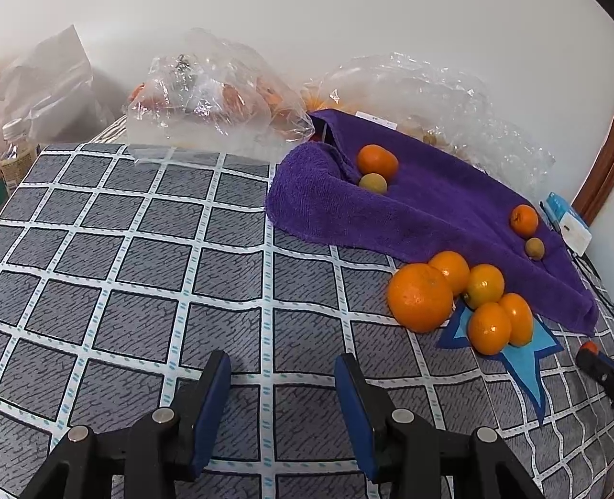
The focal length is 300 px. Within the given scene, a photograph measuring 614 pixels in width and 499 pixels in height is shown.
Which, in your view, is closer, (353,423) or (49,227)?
(353,423)

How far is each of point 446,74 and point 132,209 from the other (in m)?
0.46

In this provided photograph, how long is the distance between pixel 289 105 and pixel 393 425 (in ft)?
0.97

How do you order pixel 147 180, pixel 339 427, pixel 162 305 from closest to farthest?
pixel 339 427
pixel 162 305
pixel 147 180

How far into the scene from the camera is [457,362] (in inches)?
5.70

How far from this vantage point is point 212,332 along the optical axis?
12.3 centimetres

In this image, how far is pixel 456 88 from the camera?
388 mm

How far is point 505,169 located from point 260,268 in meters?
0.48

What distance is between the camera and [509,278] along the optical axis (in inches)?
7.61

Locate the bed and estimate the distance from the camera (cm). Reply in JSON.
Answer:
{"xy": [96, 288], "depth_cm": 11.9}

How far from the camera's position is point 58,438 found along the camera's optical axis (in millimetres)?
62

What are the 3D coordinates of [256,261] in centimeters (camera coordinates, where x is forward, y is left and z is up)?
(16.1, 2.8, -0.7)

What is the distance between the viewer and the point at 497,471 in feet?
0.15

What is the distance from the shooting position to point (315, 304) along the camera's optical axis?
0.492 ft

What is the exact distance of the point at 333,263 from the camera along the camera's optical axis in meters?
0.18

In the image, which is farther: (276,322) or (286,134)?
(286,134)

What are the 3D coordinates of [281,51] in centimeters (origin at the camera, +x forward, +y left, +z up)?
(38.3, 3.1, 31.1)

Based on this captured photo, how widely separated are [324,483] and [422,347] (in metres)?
0.09
